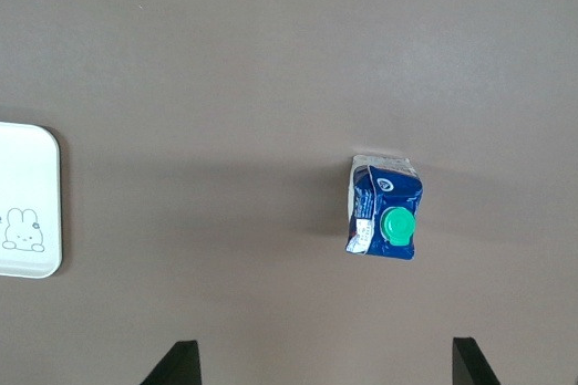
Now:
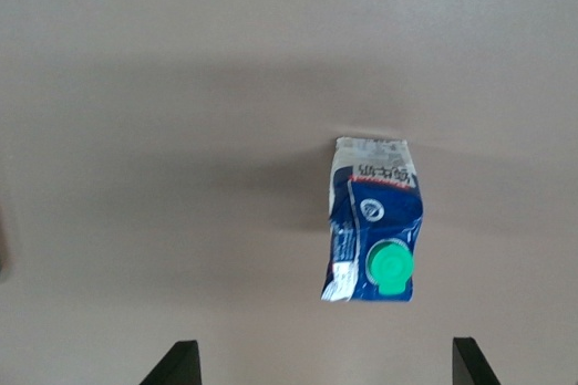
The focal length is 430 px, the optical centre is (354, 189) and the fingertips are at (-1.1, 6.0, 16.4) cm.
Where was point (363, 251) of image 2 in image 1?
[378, 212]
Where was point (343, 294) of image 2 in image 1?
[362, 247]
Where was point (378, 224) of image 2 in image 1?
[389, 193]
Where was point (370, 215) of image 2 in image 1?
[384, 187]
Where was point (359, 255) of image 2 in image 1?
[375, 213]
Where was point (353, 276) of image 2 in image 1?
[371, 230]
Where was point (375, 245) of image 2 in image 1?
[387, 210]
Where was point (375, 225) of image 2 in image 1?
[388, 193]
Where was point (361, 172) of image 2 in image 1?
[375, 166]
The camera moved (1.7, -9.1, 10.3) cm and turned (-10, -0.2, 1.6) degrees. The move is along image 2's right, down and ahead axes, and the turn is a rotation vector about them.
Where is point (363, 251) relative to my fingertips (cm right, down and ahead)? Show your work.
Same point in image 1: (378, 212)
Lens distortion: small
With the camera's turn undone = (378, 212) rotated by (10, 0.2, -1.6) degrees = (379, 136)
Disparity in y = 136 − 251 = -115 px
Pixels from centre = 136 − 189 = -53 px
Depth = (focal length × move down − pixels from centre × move ahead) / disparity = (430 × (-9.1) − (-53) × 10.3) / (-115) = (-3913 − (-545.9)) / (-115) = -3367.1 / (-115) = 29.3 cm
Right of the camera = (x − centre x) × depth / focal length = (363 − 354) × 29.3 / 430 = 0.6 cm
Down from the camera = (y − centre y) × depth / focal length = (251 − 189) × 29.3 / 430 = 4.2 cm
Offset = (right, down, depth) − fingertips = (0.6, 4.2, 29.3) − (-1.1, 6.0, 16.4) = (1.7, -1.8, 12.9) cm
Between the fingers? no
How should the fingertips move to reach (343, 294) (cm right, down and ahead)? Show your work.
Same point in image 1: (362, 247)
Lens distortion: small
With the camera's turn undone = (362, 247) rotated by (10, 0.2, -1.6) degrees = (364, 171)
Disparity in y = 171 − 294 = -123 px
Pixels from centre = 171 − 189 = -18 px
Depth = (focal length × move down − pixels from centre × move ahead) / disparity = (430 × (-9.1) − (-18) × 10.3) / (-123) = (-3913 − (-185.4)) / (-123) = -3727.6 / (-123) = 30.3 cm
Right of the camera = (x − centre x) × depth / focal length = (343 − 354) × 30.3 / 430 = -0.8 cm
Down from the camera = (y − centre y) × depth / focal length = (294 − 189) × 30.3 / 430 = 7.4 cm
Offset = (right, down, depth) − fingertips = (-0.8, 7.4, 30.3) − (-1.1, 6.0, 16.4) = (0.3, 1.4, 13.9) cm
Between the fingers? no
